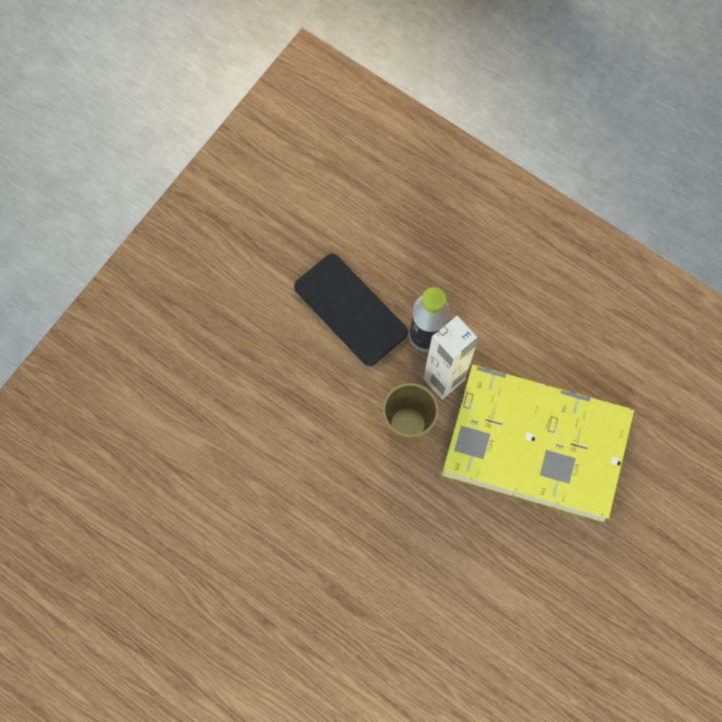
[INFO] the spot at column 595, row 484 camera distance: 1.62 m
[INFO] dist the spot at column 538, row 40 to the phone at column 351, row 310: 1.35 m
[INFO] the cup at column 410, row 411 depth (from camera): 1.67 m
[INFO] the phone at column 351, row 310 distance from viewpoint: 1.71 m
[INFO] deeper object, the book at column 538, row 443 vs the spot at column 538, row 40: The spot at column 538, row 40
